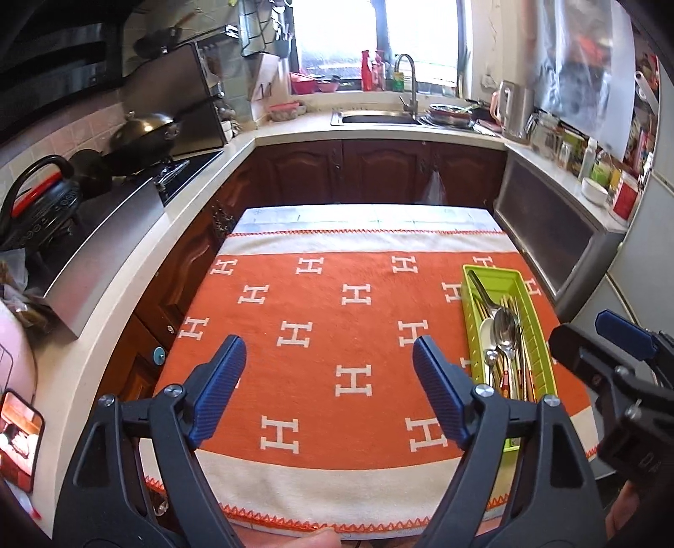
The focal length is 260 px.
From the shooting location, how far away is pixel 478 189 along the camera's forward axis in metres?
1.032

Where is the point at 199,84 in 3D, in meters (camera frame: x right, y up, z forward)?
(-0.441, 0.611, 0.641)

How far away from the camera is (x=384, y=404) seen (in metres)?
0.282

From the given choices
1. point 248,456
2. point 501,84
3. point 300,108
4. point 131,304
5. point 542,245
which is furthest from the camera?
point 300,108

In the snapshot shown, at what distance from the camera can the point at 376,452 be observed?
0.773 feet

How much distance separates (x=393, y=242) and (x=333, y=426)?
37.1 cm

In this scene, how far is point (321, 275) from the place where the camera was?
45.8 cm

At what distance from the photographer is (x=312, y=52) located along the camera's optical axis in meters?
1.180

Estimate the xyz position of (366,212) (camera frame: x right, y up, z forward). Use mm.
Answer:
(88, 128, 615)

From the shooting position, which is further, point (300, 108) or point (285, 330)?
point (300, 108)

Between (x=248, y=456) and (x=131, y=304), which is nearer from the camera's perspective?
(x=248, y=456)

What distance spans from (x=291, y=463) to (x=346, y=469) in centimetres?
6.2

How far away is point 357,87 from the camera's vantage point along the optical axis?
128.5cm

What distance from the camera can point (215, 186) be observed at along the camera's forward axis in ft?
2.081

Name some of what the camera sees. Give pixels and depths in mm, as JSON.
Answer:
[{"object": "lime-green utensil tray", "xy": [532, 308], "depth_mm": 311}, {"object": "wok", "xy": [143, 131], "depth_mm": 506}, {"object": "sink", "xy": [379, 116], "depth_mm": 1171}]

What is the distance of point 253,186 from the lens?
0.968 m

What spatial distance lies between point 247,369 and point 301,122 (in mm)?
1084

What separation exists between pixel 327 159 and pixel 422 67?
3.282 ft
